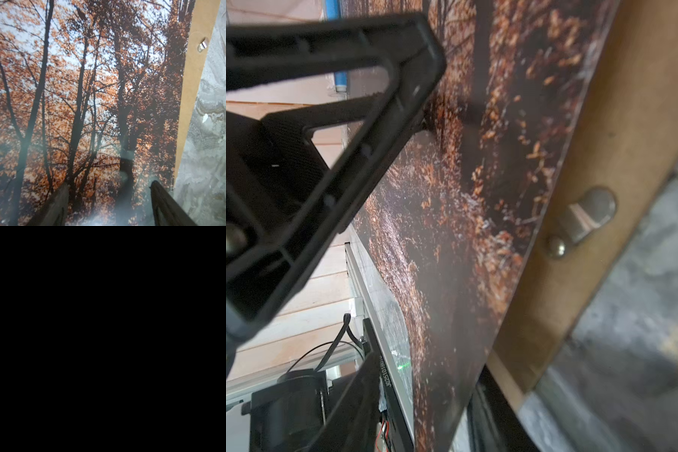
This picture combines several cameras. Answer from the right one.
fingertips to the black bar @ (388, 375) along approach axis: 14 centimetres
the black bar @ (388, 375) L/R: left
